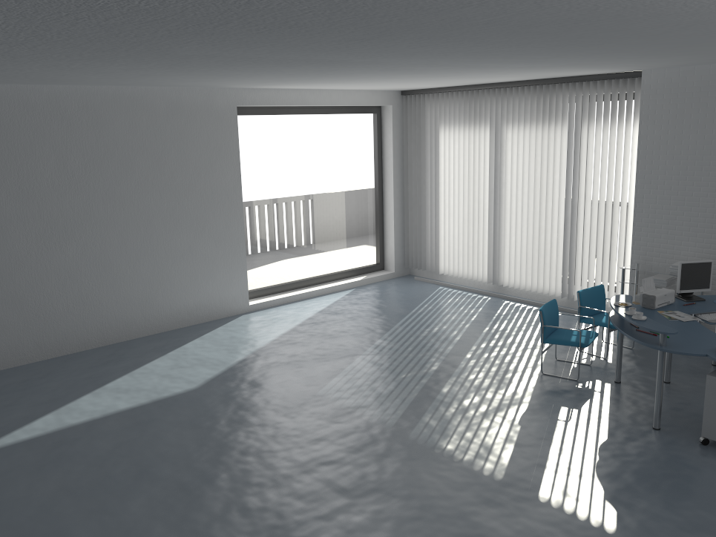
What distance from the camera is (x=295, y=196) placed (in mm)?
10368

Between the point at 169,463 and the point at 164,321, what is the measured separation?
3.76 metres

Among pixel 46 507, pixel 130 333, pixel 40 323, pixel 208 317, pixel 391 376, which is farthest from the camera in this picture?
pixel 208 317

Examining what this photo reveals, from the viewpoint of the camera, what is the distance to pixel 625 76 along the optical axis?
26.9 ft

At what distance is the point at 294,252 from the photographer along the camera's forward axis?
10502 millimetres

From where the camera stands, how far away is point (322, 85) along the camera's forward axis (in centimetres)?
907

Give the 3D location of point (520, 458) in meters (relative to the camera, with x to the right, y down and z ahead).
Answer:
(1.30, 1.52, 5.30)

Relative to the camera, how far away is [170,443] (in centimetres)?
567

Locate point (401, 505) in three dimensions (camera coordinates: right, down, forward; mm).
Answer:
(310, 1680, 4675)

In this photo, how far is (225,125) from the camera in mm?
9010

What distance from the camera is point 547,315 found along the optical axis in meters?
7.06

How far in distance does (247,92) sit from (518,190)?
414 cm

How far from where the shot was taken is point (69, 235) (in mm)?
7847

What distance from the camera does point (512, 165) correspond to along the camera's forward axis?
966 cm

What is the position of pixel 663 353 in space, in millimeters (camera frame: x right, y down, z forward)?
(2568, 714, 5567)

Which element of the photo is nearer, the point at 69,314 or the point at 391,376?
the point at 391,376

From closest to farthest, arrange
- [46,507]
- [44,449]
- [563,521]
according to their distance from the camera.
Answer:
[563,521] < [46,507] < [44,449]

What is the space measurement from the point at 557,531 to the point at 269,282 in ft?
21.9

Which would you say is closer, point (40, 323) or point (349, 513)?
point (349, 513)

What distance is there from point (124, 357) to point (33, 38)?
479cm

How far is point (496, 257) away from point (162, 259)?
4981 mm

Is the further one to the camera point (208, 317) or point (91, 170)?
point (208, 317)

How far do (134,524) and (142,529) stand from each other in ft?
0.32
